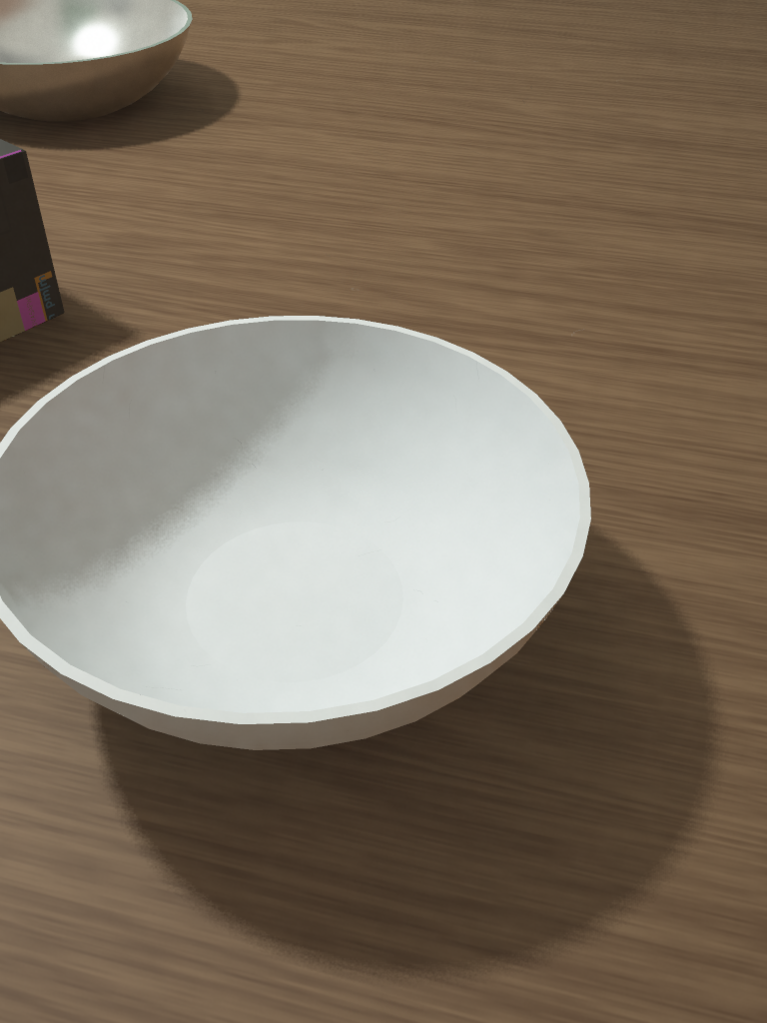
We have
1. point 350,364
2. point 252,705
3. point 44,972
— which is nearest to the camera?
point 44,972

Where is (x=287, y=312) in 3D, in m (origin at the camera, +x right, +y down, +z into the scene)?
(-0.046, -0.094, 0.446)

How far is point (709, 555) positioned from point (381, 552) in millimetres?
115

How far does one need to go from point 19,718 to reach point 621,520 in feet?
0.69

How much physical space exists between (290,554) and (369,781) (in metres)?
0.09

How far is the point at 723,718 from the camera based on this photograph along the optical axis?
279 millimetres

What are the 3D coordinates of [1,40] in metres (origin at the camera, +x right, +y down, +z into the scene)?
(-0.270, -0.332, 0.666)

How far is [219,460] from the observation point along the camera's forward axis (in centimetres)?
33.7

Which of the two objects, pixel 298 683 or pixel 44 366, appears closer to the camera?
pixel 298 683

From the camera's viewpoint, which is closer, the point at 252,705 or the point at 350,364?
the point at 252,705

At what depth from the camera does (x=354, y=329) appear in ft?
1.09

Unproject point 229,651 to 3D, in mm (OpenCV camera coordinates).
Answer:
(-47, 43, 289)

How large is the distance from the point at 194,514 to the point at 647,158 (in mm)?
415

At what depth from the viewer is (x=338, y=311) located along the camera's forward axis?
1.468 feet

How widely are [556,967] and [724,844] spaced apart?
0.191ft

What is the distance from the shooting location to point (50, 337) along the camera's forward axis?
426 millimetres

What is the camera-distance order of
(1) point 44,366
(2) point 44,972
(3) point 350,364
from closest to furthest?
(2) point 44,972
(3) point 350,364
(1) point 44,366

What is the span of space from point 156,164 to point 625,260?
287mm

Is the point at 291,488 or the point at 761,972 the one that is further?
the point at 291,488

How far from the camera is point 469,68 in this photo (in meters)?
0.71

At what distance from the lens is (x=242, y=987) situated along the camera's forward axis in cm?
22.0

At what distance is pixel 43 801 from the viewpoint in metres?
0.26

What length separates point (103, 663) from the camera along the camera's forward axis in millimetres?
263
